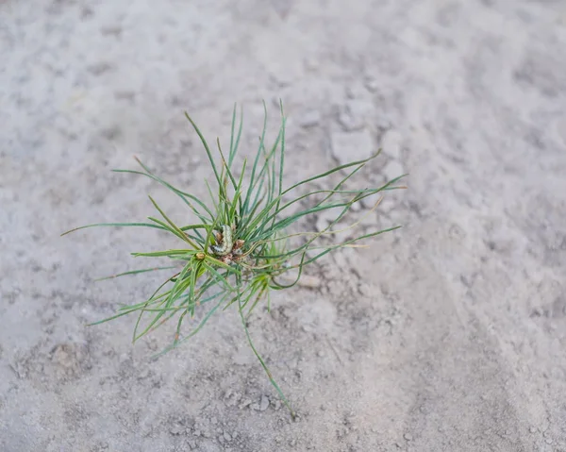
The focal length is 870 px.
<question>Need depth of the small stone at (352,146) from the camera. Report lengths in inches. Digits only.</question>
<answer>17.9</answer>
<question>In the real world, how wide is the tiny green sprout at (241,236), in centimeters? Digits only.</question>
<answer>14.3</answer>
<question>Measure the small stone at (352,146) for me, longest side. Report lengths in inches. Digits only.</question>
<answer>0.9</answer>
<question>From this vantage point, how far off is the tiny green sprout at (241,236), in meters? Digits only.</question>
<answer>0.361</answer>
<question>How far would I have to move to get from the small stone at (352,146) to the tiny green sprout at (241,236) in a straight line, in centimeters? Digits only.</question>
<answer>11.7</answer>
